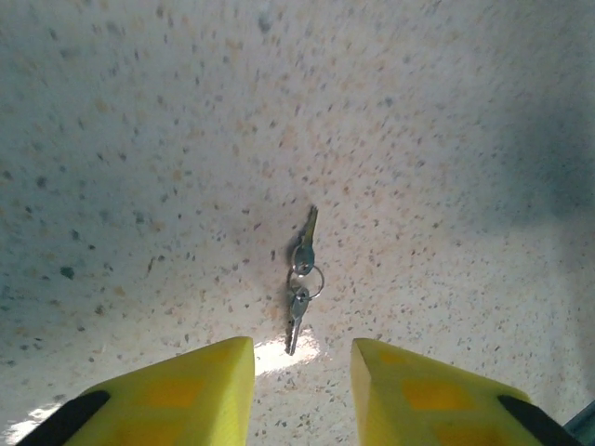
Q1. closer one? point (142, 365) / point (320, 339)
Answer in JSON.
A1. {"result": "point (142, 365)"}

Q2. What's the camera depth reading for point (207, 72) (inches)? Answer in JSON.
A2. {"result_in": 5.2}

Q3. Is point (215, 36) in front of point (586, 170), as seen from the camera? Answer in JSON.
A3. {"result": true}

